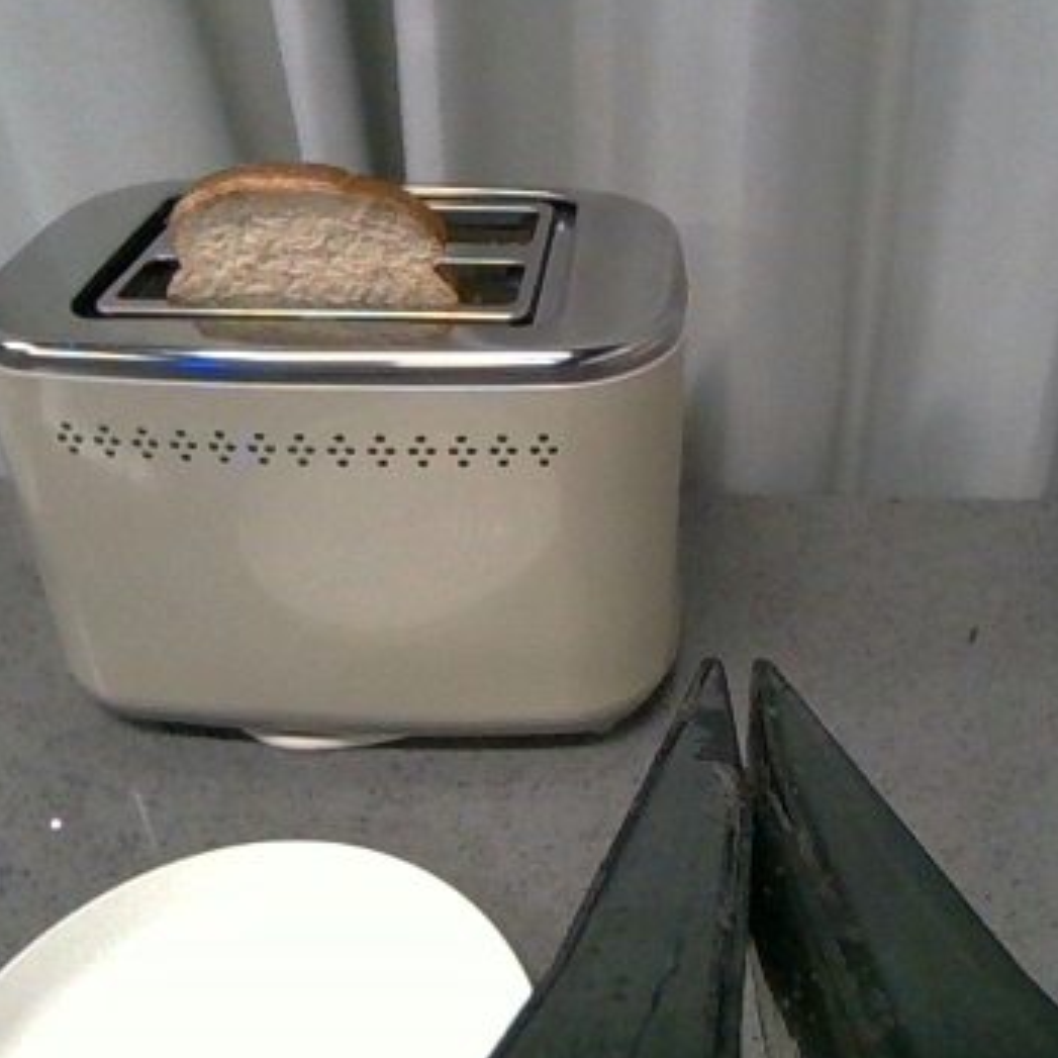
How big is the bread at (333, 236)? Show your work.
True span ~ 9.2 cm
Opposite edges: (171, 236), (444, 236)
Span in pixels = 444 - 171 = 273 px
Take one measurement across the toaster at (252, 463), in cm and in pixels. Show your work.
True span ~ 23.5 cm
Opposite edges: (6, 459), (676, 471)
Span in pixels = sqrt((676 - 6)**2 + (471 - 459)**2) = 670 px
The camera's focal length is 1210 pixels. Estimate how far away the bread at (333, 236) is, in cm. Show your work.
Depth = focal length * true span / span in pixels = 1210 * 9.2 / 273 = 40.8 cm
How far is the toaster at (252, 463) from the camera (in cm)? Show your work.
Depth = focal length * true span / span in pixels = 1210 * 23.5 / 670 = 42.4 cm
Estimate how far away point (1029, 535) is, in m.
0.610
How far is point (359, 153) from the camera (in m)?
0.579
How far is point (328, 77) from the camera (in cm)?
55.3
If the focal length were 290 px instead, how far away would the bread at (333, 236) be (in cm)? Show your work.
Depth = focal length * true span / span in pixels = 290 * 9.2 / 273 = 9.8 cm
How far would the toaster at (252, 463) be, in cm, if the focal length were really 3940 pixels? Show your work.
Depth = focal length * true span / span in pixels = 3940 * 23.5 / 670 = 138.2 cm
